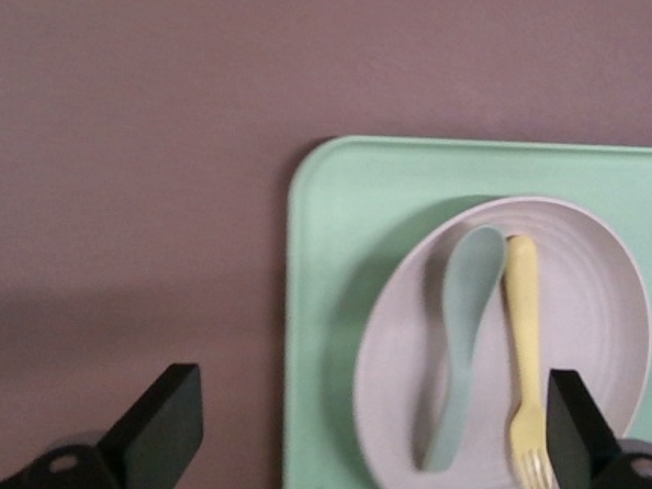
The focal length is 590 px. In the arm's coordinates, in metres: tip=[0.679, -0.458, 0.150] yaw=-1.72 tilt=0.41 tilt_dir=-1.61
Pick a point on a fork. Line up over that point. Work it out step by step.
Fork: at (525, 430)
Going straight down, the gripper lands at: (276, 289)
Error right in the image ≈ 0.142 m
Error up in the image ≈ -0.099 m
Image right, in the arm's axes = (cos(yaw), sin(yaw)) = (cos(-1.72), sin(-1.72)) = (-0.149, -0.989)
Image up, in the arm's axes = (-sin(yaw), cos(yaw)) = (0.989, -0.149)
Move = error right × image right + error up × image up = 0.142 × (-0.149, -0.989) + (-0.099) × (0.989, -0.149) = (-0.119, -0.126) m
New position = tip + move = (0.679, -0.458) + (-0.119, -0.126) = (0.560, -0.584) m
Distance to move = √((-0.119)² + (-0.126)²) = 0.173 m
Lined up already (within 0.02 m)? 0.173 ≥ 0.02, so no
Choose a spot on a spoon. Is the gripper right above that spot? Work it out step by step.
Spoon: at (475, 264)
Going straight down, the gripper lands at: (276, 289)
Error right in the image ≈ 0.103 m
Error up in the image ≈ 0.007 m
Image right, in the arm's axes = (cos(yaw), sin(yaw)) = (cos(-1.72), sin(-1.72)) = (-0.149, -0.989)
Image up, in the arm's axes = (-sin(yaw), cos(yaw)) = (0.989, -0.149)
Move = error right × image right + error up × image up = 0.103 × (-0.149, -0.989) + 0.007 × (0.989, -0.149) = (-0.008, -0.103) m
New position = tip + move = (0.679, -0.458) + (-0.008, -0.103) = (0.671, -0.561) m
Distance to move = √((-0.008)² + (-0.103)²) = 0.103 m
Lined up (within 0.02 m)? 0.103 ≥ 0.02, so no
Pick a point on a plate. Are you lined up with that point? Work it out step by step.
Plate: at (596, 332)
Going straight down, the gripper lands at: (276, 289)
Error right in the image ≈ 0.198 m
Error up in the image ≈ -0.048 m
Image right, in the arm's axes = (cos(yaw), sin(yaw)) = (cos(-1.72), sin(-1.72)) = (-0.149, -0.989)
Image up, in the arm's axes = (-sin(yaw), cos(yaw)) = (0.989, -0.149)
Move = error right × image right + error up × image up = 0.198 × (-0.149, -0.989) + (-0.048) × (0.989, -0.149) = (-0.077, -0.189) m
New position = tip + move = (0.679, -0.458) + (-0.077, -0.189) = (0.602, -0.647) m
Distance to move = √((-0.077)² + (-0.189)²) = 0.204 m
Lined up (within 0.02 m)? 0.204 ≥ 0.02, so no
